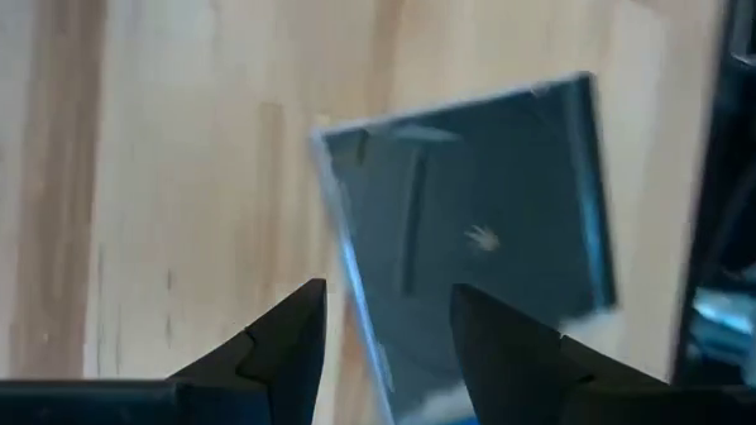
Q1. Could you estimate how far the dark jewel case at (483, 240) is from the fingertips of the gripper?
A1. 3.8 in

